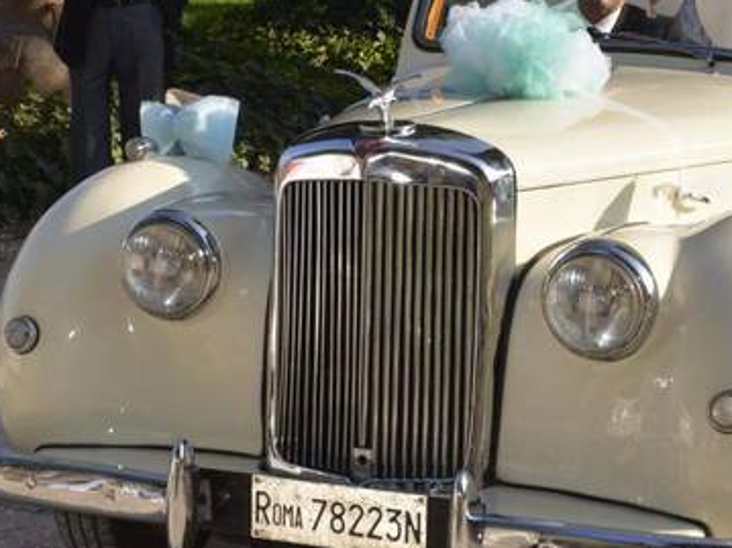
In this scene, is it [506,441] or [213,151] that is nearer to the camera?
[506,441]

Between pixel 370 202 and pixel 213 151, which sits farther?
pixel 213 151

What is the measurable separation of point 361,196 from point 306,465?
2.09 ft

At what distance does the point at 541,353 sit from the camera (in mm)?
4668

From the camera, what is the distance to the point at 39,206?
10.8 metres

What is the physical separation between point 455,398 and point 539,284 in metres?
0.31

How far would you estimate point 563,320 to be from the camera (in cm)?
462

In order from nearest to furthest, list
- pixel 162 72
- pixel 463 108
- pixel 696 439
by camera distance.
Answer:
pixel 696 439, pixel 463 108, pixel 162 72

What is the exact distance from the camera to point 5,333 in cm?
515

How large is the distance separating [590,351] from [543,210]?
1.33ft

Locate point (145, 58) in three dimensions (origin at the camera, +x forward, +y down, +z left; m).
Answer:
(9.59, -0.98, 1.00)

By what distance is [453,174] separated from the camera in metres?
4.67

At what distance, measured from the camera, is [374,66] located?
54.0 ft

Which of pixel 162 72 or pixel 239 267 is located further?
pixel 162 72

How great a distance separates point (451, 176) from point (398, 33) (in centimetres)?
1422

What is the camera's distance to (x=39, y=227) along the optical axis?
5.37 m

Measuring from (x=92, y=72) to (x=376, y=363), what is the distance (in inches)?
203

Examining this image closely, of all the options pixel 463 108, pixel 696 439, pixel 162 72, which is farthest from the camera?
pixel 162 72

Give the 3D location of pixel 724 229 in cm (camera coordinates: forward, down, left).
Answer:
(476, -10, -80)

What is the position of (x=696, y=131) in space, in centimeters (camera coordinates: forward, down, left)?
(536, -36, -84)

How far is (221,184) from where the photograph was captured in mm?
5459

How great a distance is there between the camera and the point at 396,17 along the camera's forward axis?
19.3 metres

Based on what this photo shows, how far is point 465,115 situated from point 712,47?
3.85 feet
